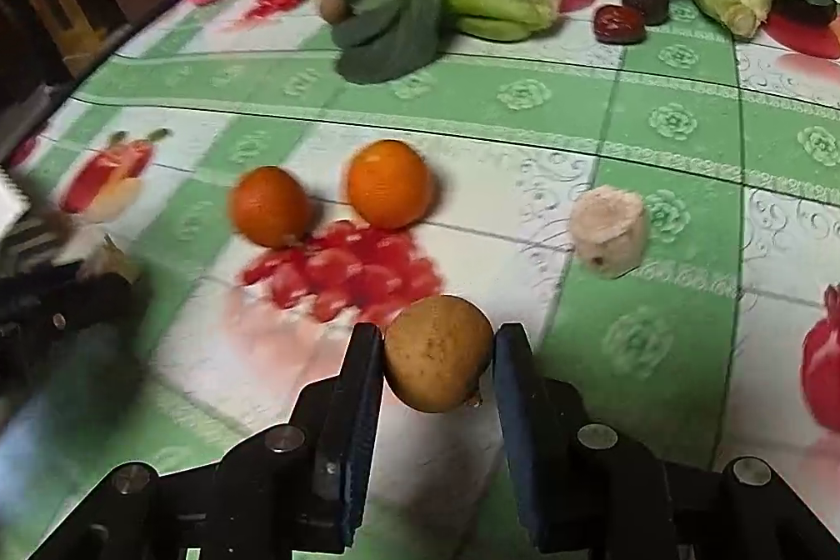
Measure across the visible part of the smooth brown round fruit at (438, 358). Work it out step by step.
Actual size ≈ 2.7 cm
Edges: (438, 296), (438, 412)
Size in the image = 412 - 296 = 116 px
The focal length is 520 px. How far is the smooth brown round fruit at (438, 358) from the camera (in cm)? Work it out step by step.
Distance from the camera = focal length * actual size / size in the image = 520 * 2.7 / 116 = 12.1 cm
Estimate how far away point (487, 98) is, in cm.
23.0
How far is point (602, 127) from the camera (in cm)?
20.1
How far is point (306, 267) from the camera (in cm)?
18.9
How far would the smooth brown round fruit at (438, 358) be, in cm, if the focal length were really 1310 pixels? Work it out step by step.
Distance from the camera = focal length * actual size / size in the image = 1310 * 2.7 / 116 = 30.5 cm
